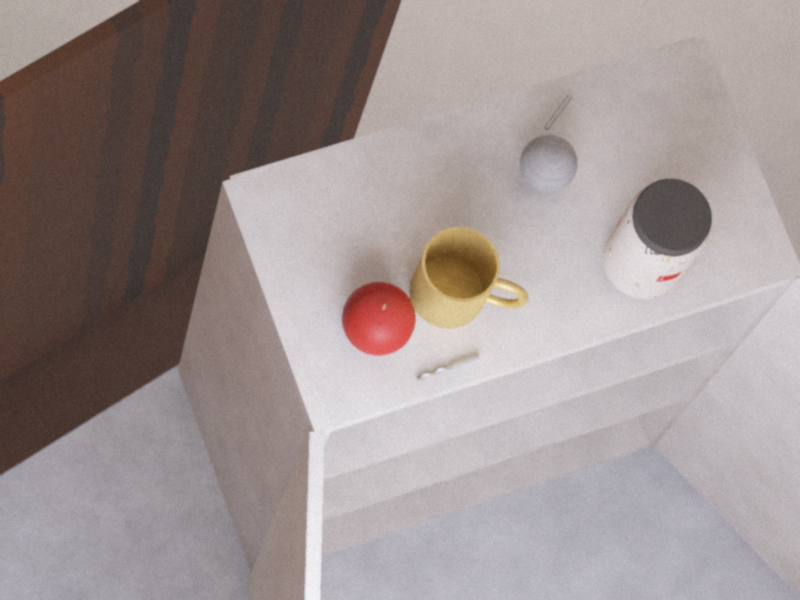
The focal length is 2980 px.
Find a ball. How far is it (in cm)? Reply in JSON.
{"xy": [548, 163], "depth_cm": 288.5}
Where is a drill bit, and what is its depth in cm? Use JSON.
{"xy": [449, 366], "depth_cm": 286.1}
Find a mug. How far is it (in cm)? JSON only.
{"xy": [459, 279], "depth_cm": 289.0}
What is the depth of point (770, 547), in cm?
348.7
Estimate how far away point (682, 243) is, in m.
2.79
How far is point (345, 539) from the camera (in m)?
3.45
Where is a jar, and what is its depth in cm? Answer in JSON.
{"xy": [657, 238], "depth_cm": 278.4}
